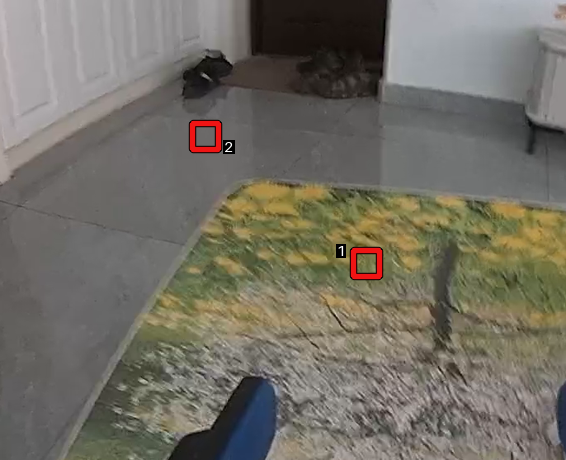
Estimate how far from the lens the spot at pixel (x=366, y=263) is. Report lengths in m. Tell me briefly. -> 0.39 m.
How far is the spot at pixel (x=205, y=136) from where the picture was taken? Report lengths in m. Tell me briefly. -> Looks like 1.90 m.
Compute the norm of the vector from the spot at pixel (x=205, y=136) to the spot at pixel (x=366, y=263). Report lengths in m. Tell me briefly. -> Best guess: 1.60 m.
